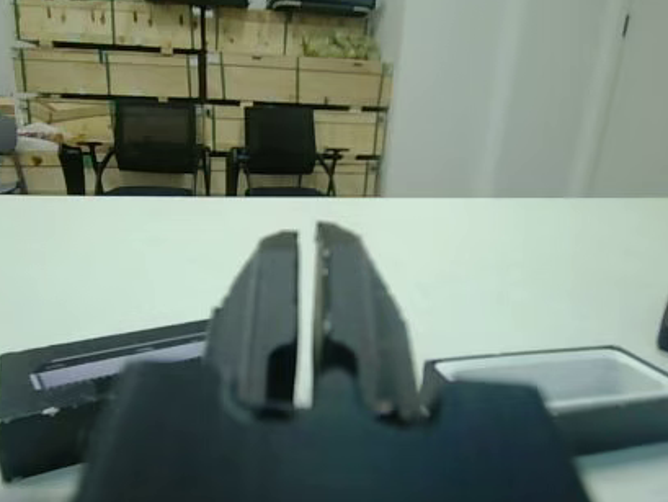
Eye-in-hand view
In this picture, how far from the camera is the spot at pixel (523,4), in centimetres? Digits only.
182.5

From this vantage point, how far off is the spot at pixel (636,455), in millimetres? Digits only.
217

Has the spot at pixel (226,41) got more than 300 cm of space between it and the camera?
No

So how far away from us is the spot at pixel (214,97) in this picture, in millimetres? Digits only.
1894

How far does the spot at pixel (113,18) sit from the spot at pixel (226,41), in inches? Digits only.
16.3

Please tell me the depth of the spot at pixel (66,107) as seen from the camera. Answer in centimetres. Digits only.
180.0

